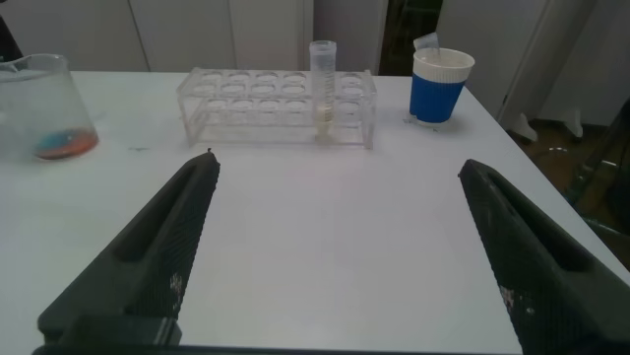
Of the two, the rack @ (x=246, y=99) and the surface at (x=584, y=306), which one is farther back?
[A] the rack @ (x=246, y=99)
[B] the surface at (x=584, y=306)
A
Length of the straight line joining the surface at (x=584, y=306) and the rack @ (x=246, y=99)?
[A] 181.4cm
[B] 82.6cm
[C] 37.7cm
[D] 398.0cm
C
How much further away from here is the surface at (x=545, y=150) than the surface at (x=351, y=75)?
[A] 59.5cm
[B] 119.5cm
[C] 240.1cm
B
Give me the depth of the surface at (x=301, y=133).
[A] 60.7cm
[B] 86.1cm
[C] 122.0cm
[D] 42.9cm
D
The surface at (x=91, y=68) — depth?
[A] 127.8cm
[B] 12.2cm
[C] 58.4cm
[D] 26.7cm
A
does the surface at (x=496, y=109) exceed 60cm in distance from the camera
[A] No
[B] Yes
B
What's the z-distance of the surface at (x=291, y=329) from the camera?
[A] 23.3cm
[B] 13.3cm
A
